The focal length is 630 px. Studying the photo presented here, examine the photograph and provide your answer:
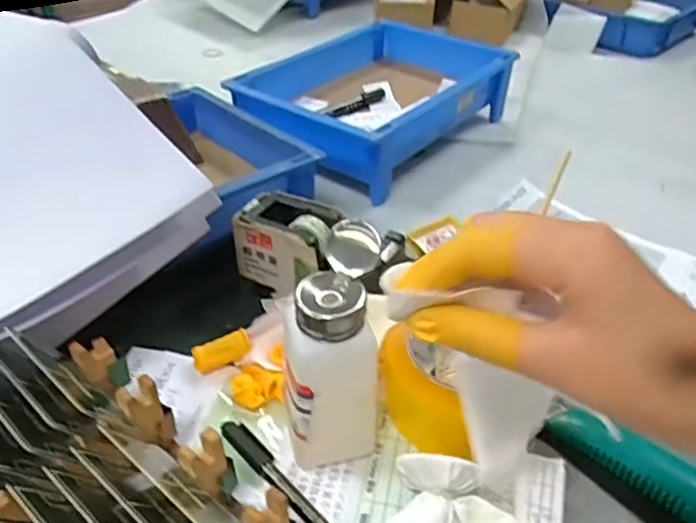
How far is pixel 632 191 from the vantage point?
69.6 centimetres

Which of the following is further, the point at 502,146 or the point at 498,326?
the point at 502,146

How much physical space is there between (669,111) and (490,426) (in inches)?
24.85

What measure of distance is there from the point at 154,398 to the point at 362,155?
1.093 feet

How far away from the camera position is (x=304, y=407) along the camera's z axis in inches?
14.47

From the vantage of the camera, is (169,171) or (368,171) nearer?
(169,171)

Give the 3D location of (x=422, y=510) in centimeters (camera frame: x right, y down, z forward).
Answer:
(4.2, 13.9, 35.0)

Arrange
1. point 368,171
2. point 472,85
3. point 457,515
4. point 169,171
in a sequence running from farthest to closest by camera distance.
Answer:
point 472,85 > point 368,171 > point 169,171 > point 457,515

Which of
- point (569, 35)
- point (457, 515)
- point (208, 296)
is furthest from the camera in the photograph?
point (569, 35)

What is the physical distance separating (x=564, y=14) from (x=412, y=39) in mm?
345

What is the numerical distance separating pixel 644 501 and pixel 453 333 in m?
0.221

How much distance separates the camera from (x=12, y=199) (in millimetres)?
460

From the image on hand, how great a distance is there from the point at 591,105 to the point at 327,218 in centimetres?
48.1

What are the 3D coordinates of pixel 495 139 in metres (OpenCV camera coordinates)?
(0.178, -0.148, 0.759)

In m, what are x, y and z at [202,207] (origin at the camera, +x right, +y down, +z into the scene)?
(-0.102, -0.038, 0.442)

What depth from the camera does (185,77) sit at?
2.934 feet

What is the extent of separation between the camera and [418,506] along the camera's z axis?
0.351 m

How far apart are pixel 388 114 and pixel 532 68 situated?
12.98 inches

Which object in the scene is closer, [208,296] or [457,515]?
[457,515]

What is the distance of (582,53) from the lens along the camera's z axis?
0.974 metres

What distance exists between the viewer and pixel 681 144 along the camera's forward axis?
72.4 centimetres

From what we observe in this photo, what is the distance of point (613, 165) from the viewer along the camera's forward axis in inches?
28.18

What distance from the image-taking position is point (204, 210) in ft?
1.460
